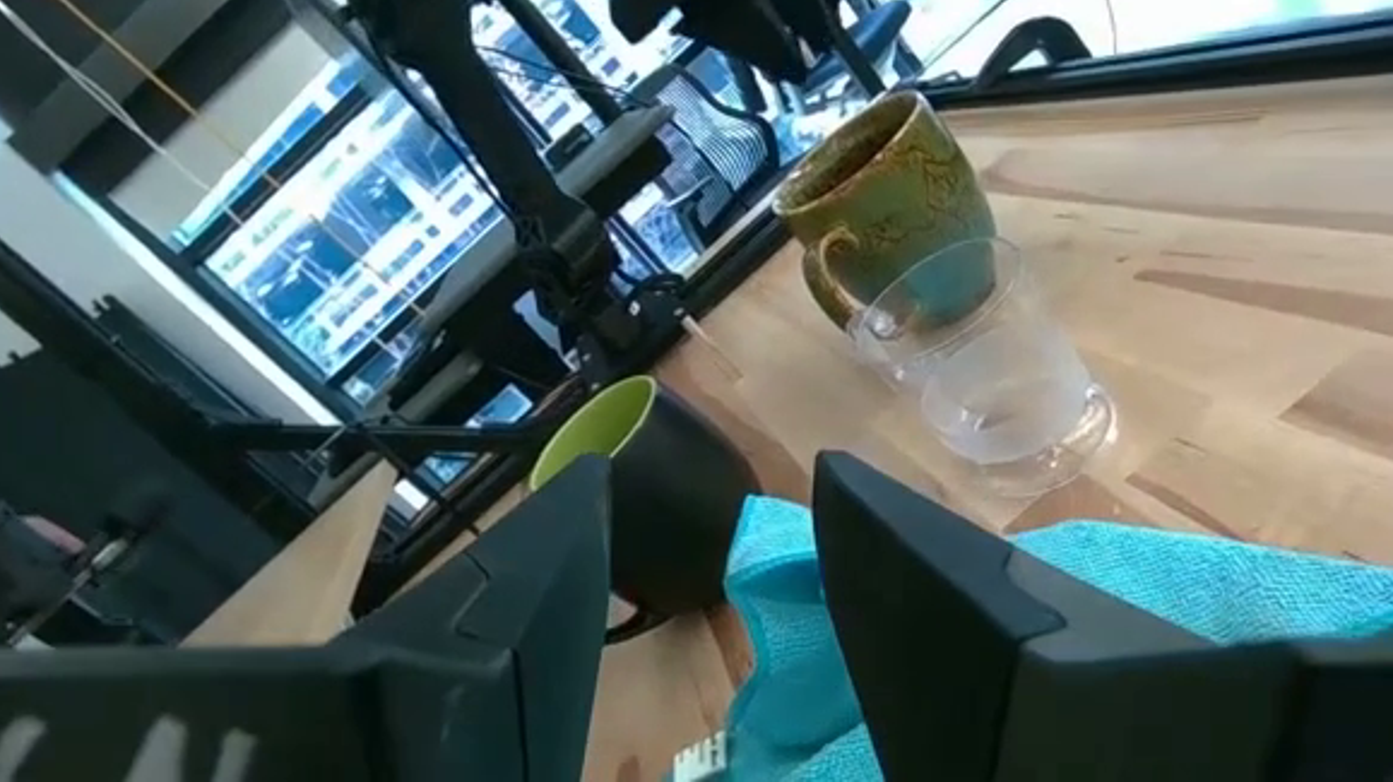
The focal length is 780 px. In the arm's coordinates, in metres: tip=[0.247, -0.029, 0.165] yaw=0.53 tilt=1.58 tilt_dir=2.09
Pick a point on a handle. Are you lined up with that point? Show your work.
Handle: at (833, 299)
Where the gripper would land if it went straight down: below the picture
Error right in the picture: about 0.029 m
Error up in the picture: about 0.297 m
Picture right, in the arm's axes = (cos(yaw), sin(yaw)) = (cos(0.53), sin(0.53)) = (0.863, 0.506)
Picture up, in the arm's axes = (-sin(yaw), cos(yaw)) = (-0.506, 0.863)
Move = error right * picture right + error up * picture up = 0.029 * (0.863, 0.506) + 0.297 * (-0.506, 0.863) = (-0.125, 0.271) m
Goal = tip + move = (0.247, -0.029) + (-0.125, 0.271) = (0.122, 0.242) m
Distance to move = sqrt((-0.125)^2 + 0.271^2) = 0.298 m
Lined up (within 0.02 m)? 0.298 >= 0.02, so no
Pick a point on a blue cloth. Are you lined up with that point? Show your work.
Blue cloth: at (1240, 590)
Where the gripper would land if it went straight down: below the picture
Error right in the picture: about 0.065 m
Error up in the picture: about 0.077 m
Picture right, in the arm's axes = (cos(yaw), sin(yaw)) = (cos(0.53), sin(0.53)) = (0.863, 0.506)
Picture up, in the arm's axes = (-sin(yaw), cos(yaw)) = (-0.506, 0.863)
Move = error right * picture right + error up * picture up = 0.065 * (0.863, 0.506) + 0.077 * (-0.506, 0.863) = (0.017, 0.099) m
Goal = tip + move = (0.247, -0.029) + (0.017, 0.099) = (0.264, 0.070) m
Distance to move = sqrt(0.017^2 + 0.099^2) = 0.100 m
Lined up (within 0.02 m)? 0.100 >= 0.02, so no
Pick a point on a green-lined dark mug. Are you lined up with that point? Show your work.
Green-lined dark mug: at (684, 477)
Where the gripper would land if it went straight down: below the picture
Error right in the picture: about -0.078 m
Error up in the picture: about 0.237 m
Picture right, in the arm's axes = (cos(yaw), sin(yaw)) = (cos(0.53), sin(0.53)) = (0.863, 0.506)
Picture up, in the arm's axes = (-sin(yaw), cos(yaw)) = (-0.506, 0.863)
Move = error right * picture right + error up * picture up = -0.078 * (0.863, 0.506) + 0.237 * (-0.506, 0.863) = (-0.187, 0.165) m
Goal = tip + move = (0.247, -0.029) + (-0.187, 0.165) = (0.060, 0.136) m
Distance to move = sqrt((-0.187)^2 + 0.165^2) = 0.249 m
Lined up (within 0.02 m)? 0.249 >= 0.02, so no
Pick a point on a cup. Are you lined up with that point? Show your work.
Cup: at (999, 362)
Where the gripper would land if it went straight down: below the picture
Error right in the picture: about 0.064 m
Error up in the picture: about 0.188 m
Picture right, in the arm's axes = (cos(yaw), sin(yaw)) = (cos(0.53), sin(0.53)) = (0.863, 0.506)
Picture up, in the arm's axes = (-sin(yaw), cos(yaw)) = (-0.506, 0.863)
Move = error right * picture right + error up * picture up = 0.064 * (0.863, 0.506) + 0.188 * (-0.506, 0.863) = (-0.040, 0.195) m
Goal = tip + move = (0.247, -0.029) + (-0.040, 0.195) = (0.207, 0.166) m
Distance to move = sqrt((-0.040)^2 + 0.195^2) = 0.199 m
Lined up (within 0.02 m)? 0.199 >= 0.02, so no
